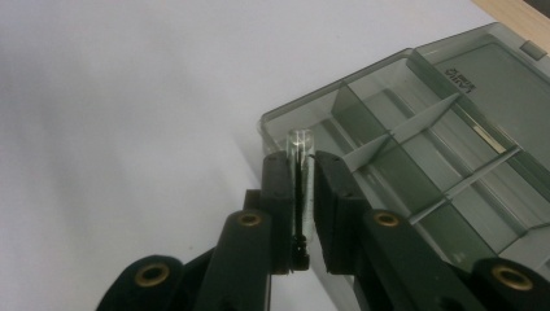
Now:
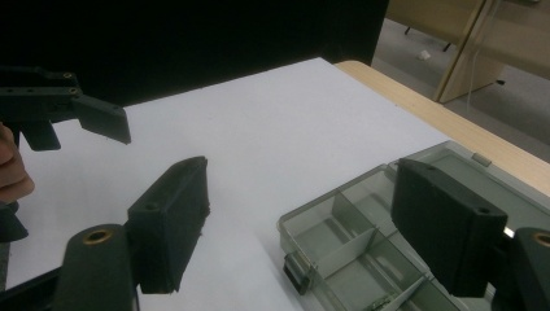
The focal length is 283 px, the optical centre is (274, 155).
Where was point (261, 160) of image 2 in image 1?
[242, 39]
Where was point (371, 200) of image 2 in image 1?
[384, 98]
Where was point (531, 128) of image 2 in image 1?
out of view
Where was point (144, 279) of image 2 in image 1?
on the gripper
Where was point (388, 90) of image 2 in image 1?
out of view
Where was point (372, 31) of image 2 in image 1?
out of view
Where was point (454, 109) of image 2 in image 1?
out of view
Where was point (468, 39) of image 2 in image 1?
out of view
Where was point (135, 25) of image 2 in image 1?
out of view
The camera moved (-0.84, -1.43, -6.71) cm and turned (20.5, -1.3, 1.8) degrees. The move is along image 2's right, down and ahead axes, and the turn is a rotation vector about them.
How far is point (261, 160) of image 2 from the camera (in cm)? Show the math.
Same point in image 1: (242, 39)
Lens distortion: small
With the camera's turn undone = (242, 39) rotated by (-20.5, 1.3, -1.8) degrees = (249, 147)
Parallax in y = 147 − 160 = -13 px
Pixels from centre = 147 − 155 = -8 px
Depth = (focal length × move down − pixels from centre × move ahead) / parallax = (283 × (-1.43) − (-8) × (-6.71)) / (-13) = (-404.69 − 53.68) / (-13) = -458.37 / (-13) = 35.3 cm
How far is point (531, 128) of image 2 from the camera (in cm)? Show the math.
Same point in image 1: out of view, so can't triangulate
Depth by eye ≈ 149.5 cm
